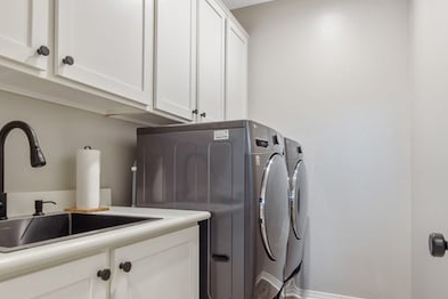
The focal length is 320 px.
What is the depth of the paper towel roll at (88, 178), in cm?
151.1
